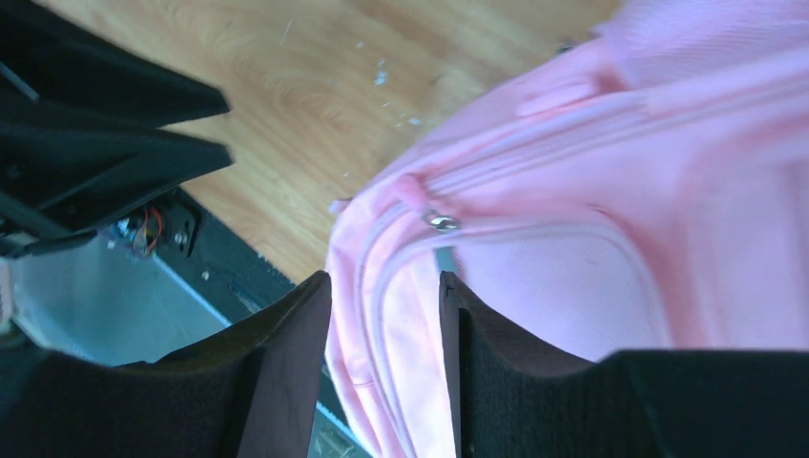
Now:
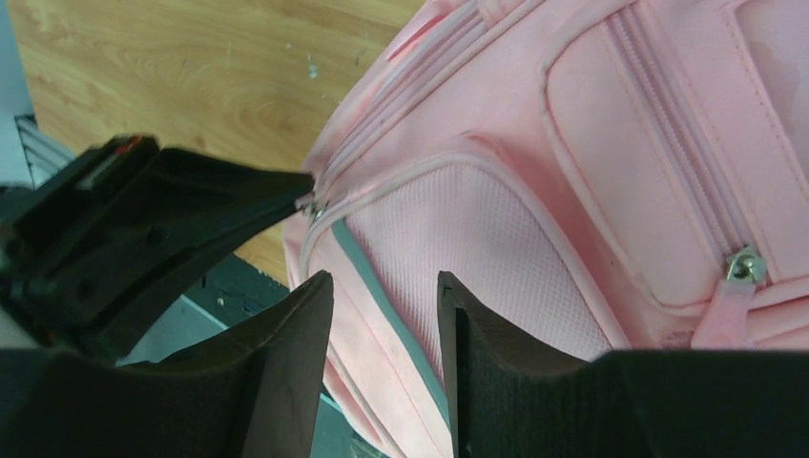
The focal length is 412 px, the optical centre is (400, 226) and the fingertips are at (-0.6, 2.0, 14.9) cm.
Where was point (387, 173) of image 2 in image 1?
[503, 220]
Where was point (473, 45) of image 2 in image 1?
[623, 132]
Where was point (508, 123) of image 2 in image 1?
[640, 211]
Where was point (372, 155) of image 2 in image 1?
[470, 198]
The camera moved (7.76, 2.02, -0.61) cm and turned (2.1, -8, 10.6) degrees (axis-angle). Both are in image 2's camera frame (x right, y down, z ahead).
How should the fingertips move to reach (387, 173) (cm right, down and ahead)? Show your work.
Same point in image 1: (503, 220)
Lens distortion: small
Without the rotation = (503, 220) rotated by (-2.1, 8, -10.6) degrees = (565, 210)
Parallax in x = 565 − 387 = 178 px
Pixels from centre = 565 − 400 = 165 px
Depth = (focal length × move right − pixels from centre × move ahead) / parallax = (412 × 7.76 − 165 × (-0.61)) / 178 = (3197.12 − (-100.65)) / 178 = 3297.77 / 178 = 18.5 cm
Right of the camera = (x − centre x) × depth / focal length = (387 − 400) × 18.5 / 412 = -0.6 cm
Down from the camera = (y − centre y) × depth / focal length = (173 − 226) × 18.5 / 412 = -2.4 cm
Offset = (right, down, depth) − fingertips = (-0.6, -2.4, 18.5) − (-0.6, 2.0, 14.9) = (0.0, -4.4, 3.6) cm
Is that point where the fingertips would close? no
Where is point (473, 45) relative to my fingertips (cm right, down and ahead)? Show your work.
Same point in image 1: (623, 132)
Lens distortion: small
Without the rotation = (623, 132) rotated by (-2.1, 8, -10.6) degrees = (679, 92)
Parallax in x = 679 − 473 = 206 px
Pixels from centre = 679 − 400 = 279 px
Depth = (focal length × move right − pixels from centre × move ahead) / parallax = (412 × 7.76 − 279 × (-0.61)) / 206 = (3197.12 − (-170.19)) / 206 = 3367.31 / 206 = 16.3 cm
Right of the camera = (x − centre x) × depth / focal length = (473 − 400) × 16.3 / 412 = 2.9 cm
Down from the camera = (y − centre y) × depth / focal length = (45 − 226) × 16.3 / 412 = -7.2 cm
Offset = (right, down, depth) − fingertips = (2.9, -7.2, 16.3) − (-0.6, 2.0, 14.9) = (3.5, -9.2, 1.4) cm
Is that point where the fingertips would close? no
